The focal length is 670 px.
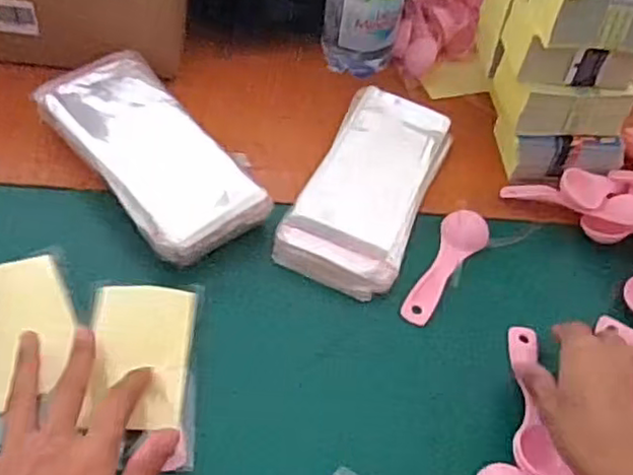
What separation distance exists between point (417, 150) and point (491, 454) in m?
0.241

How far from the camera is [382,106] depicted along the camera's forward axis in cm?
56.5

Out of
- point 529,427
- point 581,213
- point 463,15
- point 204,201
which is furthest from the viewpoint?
point 463,15

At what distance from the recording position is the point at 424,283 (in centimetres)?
47.9

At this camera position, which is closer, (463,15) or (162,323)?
(162,323)

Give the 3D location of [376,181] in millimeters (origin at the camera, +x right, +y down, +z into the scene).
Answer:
(46, -43, 514)

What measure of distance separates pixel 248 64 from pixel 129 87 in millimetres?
137

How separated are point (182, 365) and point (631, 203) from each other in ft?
1.188

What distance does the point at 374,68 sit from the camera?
611 mm

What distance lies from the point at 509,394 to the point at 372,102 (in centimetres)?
26.6

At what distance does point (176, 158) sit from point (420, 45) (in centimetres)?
26.6

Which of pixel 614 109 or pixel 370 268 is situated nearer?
pixel 370 268

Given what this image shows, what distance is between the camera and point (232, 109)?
57.4 cm

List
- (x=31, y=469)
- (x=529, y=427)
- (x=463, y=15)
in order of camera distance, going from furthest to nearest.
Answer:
(x=463, y=15), (x=529, y=427), (x=31, y=469)

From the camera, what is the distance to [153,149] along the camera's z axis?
1.565 ft

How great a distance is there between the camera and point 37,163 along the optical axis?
0.509 meters

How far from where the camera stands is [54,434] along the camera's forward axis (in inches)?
13.06

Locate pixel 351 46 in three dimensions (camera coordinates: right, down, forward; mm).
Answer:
(30, -166, 581)

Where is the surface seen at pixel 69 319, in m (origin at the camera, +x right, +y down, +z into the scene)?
(-0.153, 0.051, 0.415)

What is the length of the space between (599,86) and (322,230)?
24.6 cm

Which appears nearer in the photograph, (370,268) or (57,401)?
(57,401)

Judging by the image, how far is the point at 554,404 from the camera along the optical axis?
0.368 meters

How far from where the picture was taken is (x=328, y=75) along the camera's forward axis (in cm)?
61.4
